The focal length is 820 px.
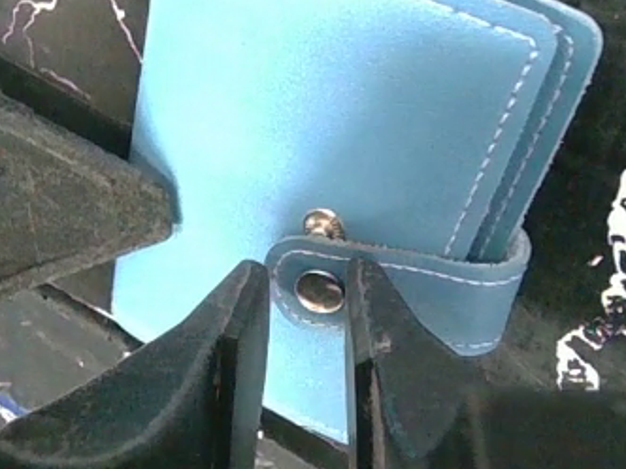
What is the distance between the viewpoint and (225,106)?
0.149m

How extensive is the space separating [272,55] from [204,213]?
3.9 centimetres

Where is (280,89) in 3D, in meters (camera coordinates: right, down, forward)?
(-0.006, -0.026, 0.142)

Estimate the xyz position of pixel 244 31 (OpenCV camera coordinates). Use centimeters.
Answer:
(-1.2, -3.5, 14.0)

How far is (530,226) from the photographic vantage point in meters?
0.153

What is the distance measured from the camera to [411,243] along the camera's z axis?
5.81 inches

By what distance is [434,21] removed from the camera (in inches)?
4.89

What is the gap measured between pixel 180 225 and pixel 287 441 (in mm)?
92

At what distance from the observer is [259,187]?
155 mm

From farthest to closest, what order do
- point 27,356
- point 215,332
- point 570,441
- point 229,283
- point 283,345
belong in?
point 27,356 > point 283,345 > point 229,283 > point 215,332 > point 570,441

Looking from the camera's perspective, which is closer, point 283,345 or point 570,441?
point 570,441

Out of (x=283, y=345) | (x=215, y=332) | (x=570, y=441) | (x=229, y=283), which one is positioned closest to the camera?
(x=570, y=441)

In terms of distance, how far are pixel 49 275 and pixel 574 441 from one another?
0.133 metres

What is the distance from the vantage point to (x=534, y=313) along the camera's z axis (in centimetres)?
16.3

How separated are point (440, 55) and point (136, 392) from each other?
0.071 meters

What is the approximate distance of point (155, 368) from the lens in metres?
0.095

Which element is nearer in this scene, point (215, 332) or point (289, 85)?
point (215, 332)

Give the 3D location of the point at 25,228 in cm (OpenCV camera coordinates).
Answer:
(-5.1, -0.1, 14.9)

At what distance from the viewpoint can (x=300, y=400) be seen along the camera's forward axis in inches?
6.96

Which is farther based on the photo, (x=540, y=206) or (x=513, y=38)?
(x=540, y=206)

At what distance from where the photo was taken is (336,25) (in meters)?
0.132

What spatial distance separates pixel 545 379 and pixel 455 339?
29 mm

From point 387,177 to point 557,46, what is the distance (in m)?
0.037
